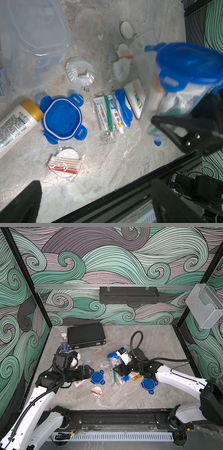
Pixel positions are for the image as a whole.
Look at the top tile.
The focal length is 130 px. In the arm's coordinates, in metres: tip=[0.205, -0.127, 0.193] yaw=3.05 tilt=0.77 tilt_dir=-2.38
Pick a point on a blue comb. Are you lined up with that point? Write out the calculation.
Blue comb: at (123, 108)
Spot straight below the gripper: (45, 147)
Error right in the image ≈ 0.212 m
Error up in the image ≈ 0.088 m
Image right, in the arm's axes = (cos(yaw), sin(yaw)) = (cos(3.05), sin(3.05)) = (-0.996, 0.091)
Image up, in the arm's axes = (-sin(yaw), cos(yaw)) = (-0.091, -0.996)
Move = error right × image right + error up × image up = 0.212 × (-0.996, 0.091) + 0.088 × (-0.091, -0.996) = (-0.219, -0.068) m
Target = tip + move = (0.205, -0.127) + (-0.219, -0.068) = (-0.014, -0.195) m
Distance to move = √((-0.219)² + (-0.068)²) = 0.229 m
Lined up (within 0.02 m)? 0.229 ≥ 0.02, so no
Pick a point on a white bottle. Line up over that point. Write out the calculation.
White bottle: at (4, 133)
Spot straight below the gripper: (45, 147)
Error right in the image ≈ -0.068 m
Error up in the image ≈ 0.031 m
Image right, in the arm's axes = (cos(yaw), sin(yaw)) = (cos(3.05), sin(3.05)) = (-0.996, 0.091)
Image up, in the arm's axes = (-sin(yaw), cos(yaw)) = (-0.091, -0.996)
Move = error right × image right + error up × image up = -0.068 × (-0.996, 0.091) + 0.031 × (-0.091, -0.996) = (0.065, -0.037) m
Target = tip + move = (0.205, -0.127) + (0.065, -0.037) = (0.270, -0.164) m
Distance to move = √(0.065² + (-0.037)²) = 0.075 m
Lined up to begin with (within 0.02 m)? 0.075 ≥ 0.02, so no
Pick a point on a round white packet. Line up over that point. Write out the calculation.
Round white packet: at (65, 163)
Spot straight below the gripper: (45, 147)
Error right in the image ≈ 0.040 m
Error up in the image ≈ -0.035 m
Image right, in the arm's axes = (cos(yaw), sin(yaw)) = (cos(3.05), sin(3.05)) = (-0.996, 0.091)
Image up, in the arm's axes = (-sin(yaw), cos(yaw)) = (-0.091, -0.996)
Move = error right × image right + error up × image up = 0.040 × (-0.996, 0.091) + (-0.035) × (-0.091, -0.996) = (-0.037, 0.038) m
Target = tip + move = (0.205, -0.127) + (-0.037, 0.038) = (0.168, -0.089) m
Distance to move = √((-0.037)² + 0.038²) = 0.053 m
Lined up to begin with (within 0.02 m)? 0.053 ≥ 0.02, so no
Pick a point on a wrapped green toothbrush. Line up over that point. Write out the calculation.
Wrapped green toothbrush: at (107, 114)
Spot straight below the gripper: (45, 147)
Error right in the image ≈ 0.153 m
Error up in the image ≈ 0.069 m
Image right, in the arm's axes = (cos(yaw), sin(yaw)) = (cos(3.05), sin(3.05)) = (-0.996, 0.091)
Image up, in the arm's axes = (-sin(yaw), cos(yaw)) = (-0.091, -0.996)
Move = error right × image right + error up × image up = 0.153 × (-0.996, 0.091) + 0.069 × (-0.091, -0.996) = (-0.159, -0.055) m
Target = tip + move = (0.205, -0.127) + (-0.159, -0.055) = (0.046, -0.182) m
Distance to move = √((-0.159)² + (-0.055)²) = 0.168 m
Lined up to begin with (within 0.02 m)? 0.168 ≥ 0.02, so no
